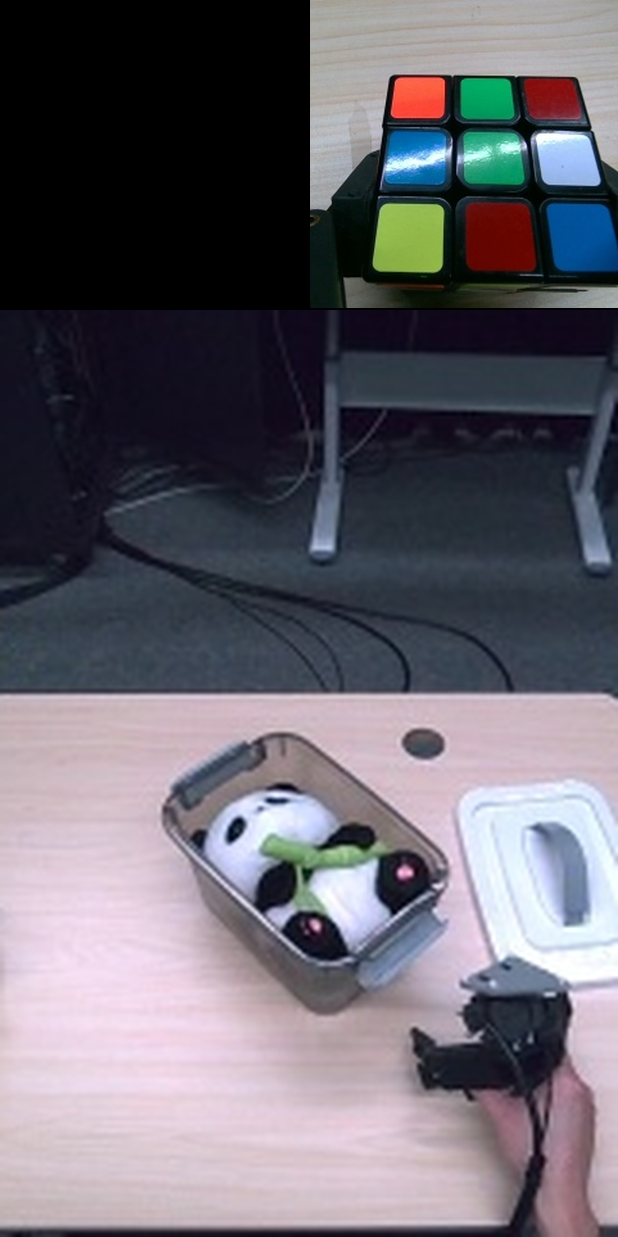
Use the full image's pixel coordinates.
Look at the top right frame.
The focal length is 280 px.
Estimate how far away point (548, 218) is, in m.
0.066
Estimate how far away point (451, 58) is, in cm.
16.4
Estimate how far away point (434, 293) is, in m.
0.105
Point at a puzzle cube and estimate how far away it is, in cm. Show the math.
Pixel: (490, 173)
Opposite edges: (378, 182), (605, 182)
Size in the image = 605 - 378 = 227 px
Physical size ≈ 5.7 cm
Distance = focal length · physical size / size in the image = 280 · 5.7 / 227 = 7.0 cm
